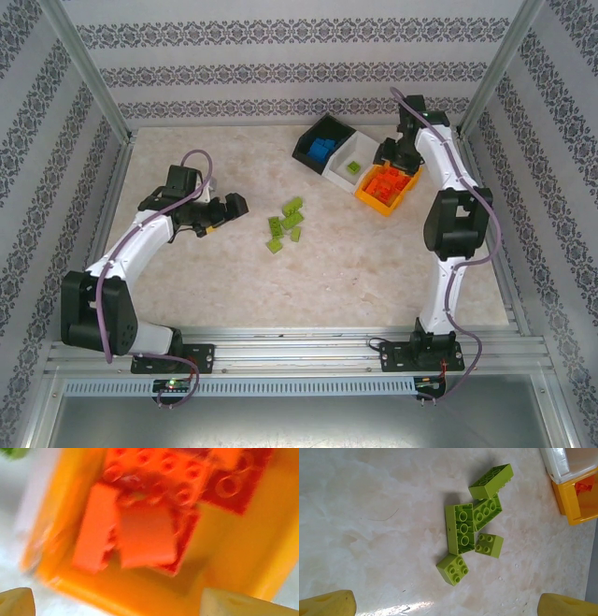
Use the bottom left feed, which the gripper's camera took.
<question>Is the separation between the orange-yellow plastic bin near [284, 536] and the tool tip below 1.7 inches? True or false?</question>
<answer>False.</answer>
